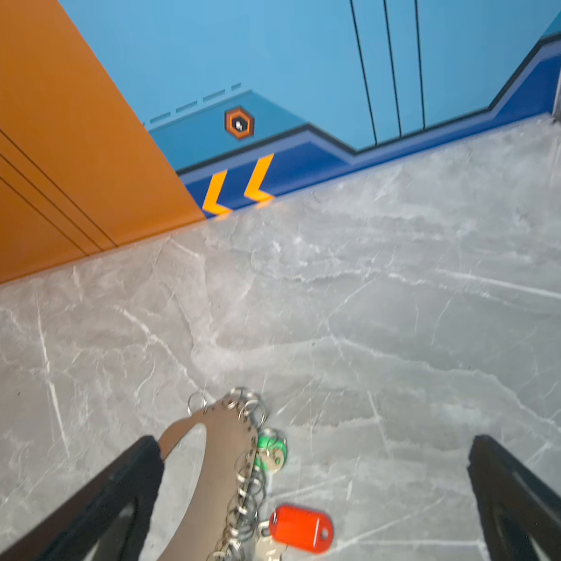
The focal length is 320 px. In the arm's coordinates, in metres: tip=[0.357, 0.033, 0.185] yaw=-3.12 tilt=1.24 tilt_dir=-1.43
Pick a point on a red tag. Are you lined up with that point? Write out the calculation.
Red tag: at (301, 528)
Where the gripper would land, going straight down: (392, 526)
Error right in the picture ≈ -0.064 m
Error up in the picture ≈ 0.001 m
Picture right, in the arm's axes = (cos(yaw), sin(yaw)) = (cos(-3.12), sin(-3.12)) = (-1.000, -0.022)
Picture up, in the arm's axes = (-sin(yaw), cos(yaw)) = (0.022, -1.000)
Move = error right × picture right + error up × picture up = -0.064 × (-1.000, -0.022) + 0.001 × (0.022, -1.000) = (0.064, 0.000) m
Target = tip + move = (0.357, 0.033) + (0.064, 0.000) = (0.421, 0.033) m
Distance to move = √(0.064² + 0.000²) = 0.064 m
Lined up (within 0.02 m)? 0.064 ≥ 0.02, so no
